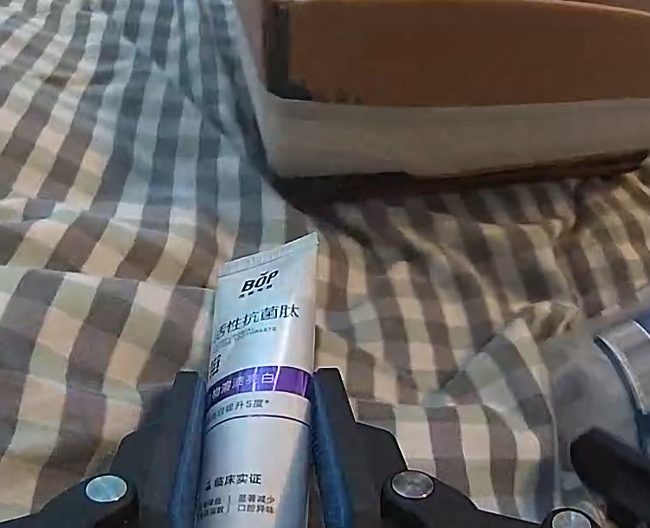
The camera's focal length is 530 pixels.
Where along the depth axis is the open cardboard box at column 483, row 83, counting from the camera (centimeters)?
approximately 17.8 centimeters
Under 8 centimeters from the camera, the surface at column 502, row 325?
no
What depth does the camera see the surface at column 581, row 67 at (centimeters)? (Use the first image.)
approximately 17.9 centimeters
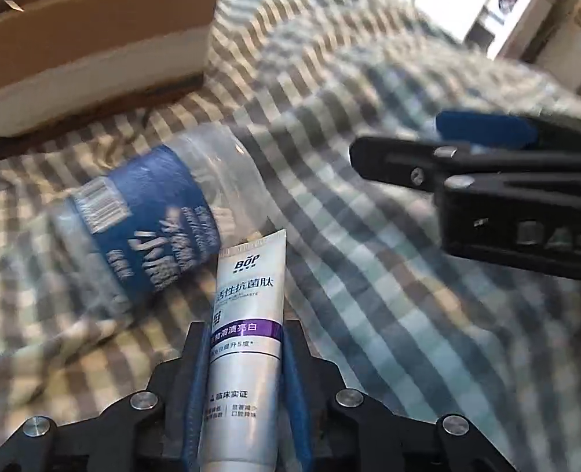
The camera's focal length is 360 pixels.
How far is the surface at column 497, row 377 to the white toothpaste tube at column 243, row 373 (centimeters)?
approximately 8.3 centimeters
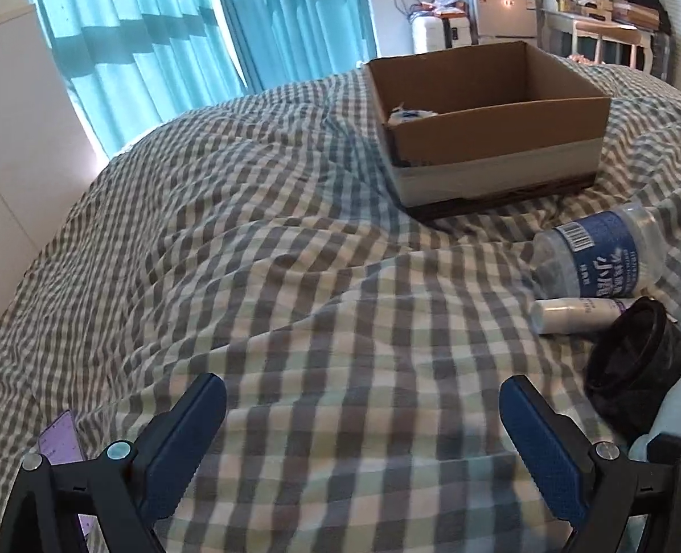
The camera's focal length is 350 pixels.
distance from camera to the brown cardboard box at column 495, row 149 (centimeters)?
approximately 25.4 centimeters
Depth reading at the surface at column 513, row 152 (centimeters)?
approximately 25.5 centimeters
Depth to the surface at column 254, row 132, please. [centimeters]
approximately 44.1 centimeters
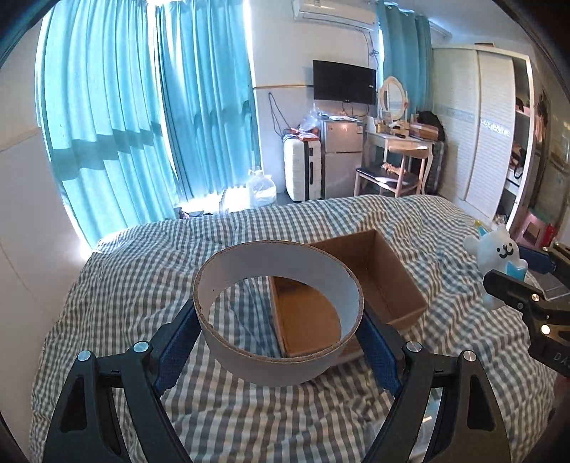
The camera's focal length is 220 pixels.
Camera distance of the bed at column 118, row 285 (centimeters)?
approximately 37.9 centimeters
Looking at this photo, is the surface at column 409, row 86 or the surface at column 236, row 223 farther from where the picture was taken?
the surface at column 409, row 86
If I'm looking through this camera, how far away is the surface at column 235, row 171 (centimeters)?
approximately 221.9 centimeters
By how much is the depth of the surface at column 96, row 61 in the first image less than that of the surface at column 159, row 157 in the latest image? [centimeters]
142.1 centimeters
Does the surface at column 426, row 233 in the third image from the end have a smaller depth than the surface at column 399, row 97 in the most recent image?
yes
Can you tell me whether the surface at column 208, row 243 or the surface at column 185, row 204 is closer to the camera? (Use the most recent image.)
the surface at column 208, row 243
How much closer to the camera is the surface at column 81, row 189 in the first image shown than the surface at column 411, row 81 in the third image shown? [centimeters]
20.4 centimeters
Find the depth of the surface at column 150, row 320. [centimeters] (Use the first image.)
approximately 12.9 centimeters
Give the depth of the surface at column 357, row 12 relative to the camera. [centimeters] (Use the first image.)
approximately 14.5 centimeters
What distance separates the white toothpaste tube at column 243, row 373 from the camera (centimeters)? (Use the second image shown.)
approximately 9.6 centimeters
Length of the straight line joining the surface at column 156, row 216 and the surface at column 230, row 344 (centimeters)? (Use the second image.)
approximately 5.8 centimeters
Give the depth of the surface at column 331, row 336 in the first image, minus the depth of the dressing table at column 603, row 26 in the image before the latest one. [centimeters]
-68.4 centimeters
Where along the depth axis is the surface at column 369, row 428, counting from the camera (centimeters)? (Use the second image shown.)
approximately 6.8 centimeters
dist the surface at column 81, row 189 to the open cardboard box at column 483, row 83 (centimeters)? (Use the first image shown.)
approximately 14.7 centimeters
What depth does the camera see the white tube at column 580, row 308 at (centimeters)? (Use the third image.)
approximately 16.1 centimeters
